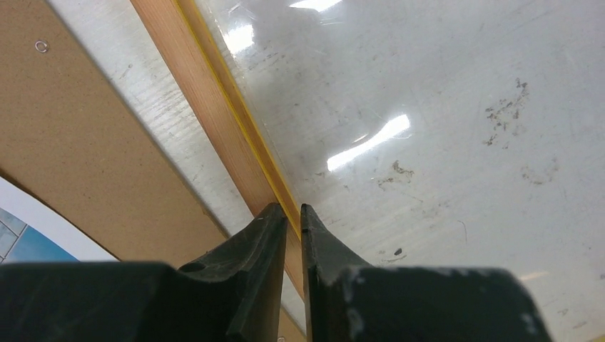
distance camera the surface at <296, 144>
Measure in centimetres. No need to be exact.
16

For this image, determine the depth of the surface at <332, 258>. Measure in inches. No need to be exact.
3

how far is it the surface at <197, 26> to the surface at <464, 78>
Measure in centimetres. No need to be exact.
14

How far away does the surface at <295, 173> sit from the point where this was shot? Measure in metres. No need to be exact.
0.17

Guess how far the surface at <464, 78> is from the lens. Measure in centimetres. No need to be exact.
16

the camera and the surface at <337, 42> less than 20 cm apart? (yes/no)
Yes

